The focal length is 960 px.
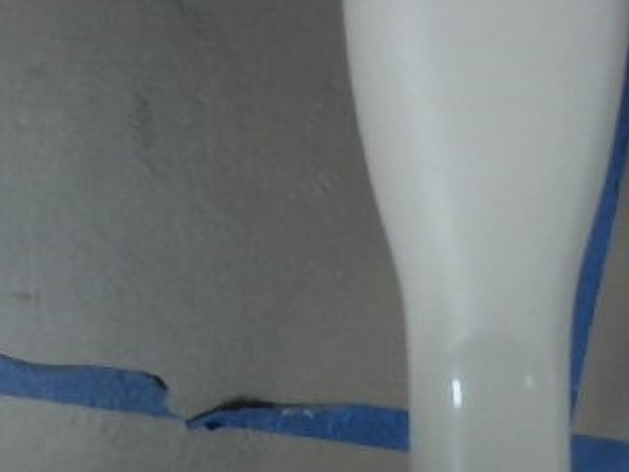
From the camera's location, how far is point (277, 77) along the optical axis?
0.638 feet

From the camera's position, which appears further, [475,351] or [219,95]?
[219,95]

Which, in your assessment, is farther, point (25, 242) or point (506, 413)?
point (25, 242)

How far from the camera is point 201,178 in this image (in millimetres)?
201

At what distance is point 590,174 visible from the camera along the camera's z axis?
134mm

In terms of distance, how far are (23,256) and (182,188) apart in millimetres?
38

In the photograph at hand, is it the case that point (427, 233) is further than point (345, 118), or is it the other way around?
point (345, 118)

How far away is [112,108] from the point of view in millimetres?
200

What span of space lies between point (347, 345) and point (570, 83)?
3.60 inches

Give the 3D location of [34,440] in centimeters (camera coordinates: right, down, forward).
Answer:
(-6.3, 4.6, 21.9)

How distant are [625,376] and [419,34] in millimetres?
105

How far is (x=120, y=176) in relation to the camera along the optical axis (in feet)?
0.67

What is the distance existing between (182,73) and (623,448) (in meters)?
0.12

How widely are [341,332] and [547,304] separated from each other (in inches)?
3.05

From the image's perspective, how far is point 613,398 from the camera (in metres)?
0.20

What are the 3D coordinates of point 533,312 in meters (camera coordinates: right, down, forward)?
(0.031, 0.011, 0.133)

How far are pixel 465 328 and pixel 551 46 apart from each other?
40mm

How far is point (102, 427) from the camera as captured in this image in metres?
0.22

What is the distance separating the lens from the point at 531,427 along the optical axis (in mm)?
132

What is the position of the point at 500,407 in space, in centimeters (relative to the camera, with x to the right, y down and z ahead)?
(2.6, 2.4, 13.2)

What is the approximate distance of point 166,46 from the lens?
0.642ft
